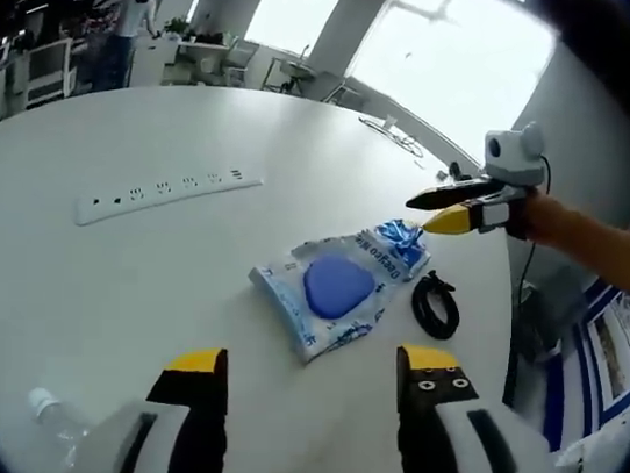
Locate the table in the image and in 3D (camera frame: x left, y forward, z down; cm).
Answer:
(108, 292), at (19.9, 16.9, 5.3)

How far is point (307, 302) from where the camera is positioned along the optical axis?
0.260 metres

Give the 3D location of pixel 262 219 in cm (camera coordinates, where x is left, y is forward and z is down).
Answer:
(7.4, 33.5, -2.4)

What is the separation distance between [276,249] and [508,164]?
30.3cm

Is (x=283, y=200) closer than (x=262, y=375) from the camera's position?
No

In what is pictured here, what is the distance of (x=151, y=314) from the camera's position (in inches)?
7.12

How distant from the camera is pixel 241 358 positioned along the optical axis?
0.193 m

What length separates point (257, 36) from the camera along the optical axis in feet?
9.697

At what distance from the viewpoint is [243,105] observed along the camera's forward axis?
66.4 cm

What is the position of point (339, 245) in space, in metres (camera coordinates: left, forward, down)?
(-0.035, 0.345, 0.013)

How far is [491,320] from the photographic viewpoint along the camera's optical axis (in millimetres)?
410

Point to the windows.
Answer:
(445,47)

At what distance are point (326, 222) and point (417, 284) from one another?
181 mm

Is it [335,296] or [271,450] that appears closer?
[271,450]

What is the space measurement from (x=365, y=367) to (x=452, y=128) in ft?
7.642

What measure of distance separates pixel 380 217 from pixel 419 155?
38.63 inches

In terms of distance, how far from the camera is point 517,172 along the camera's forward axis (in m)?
0.193

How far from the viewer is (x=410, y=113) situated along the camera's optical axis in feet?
6.685

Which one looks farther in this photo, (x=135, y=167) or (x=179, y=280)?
(x=135, y=167)
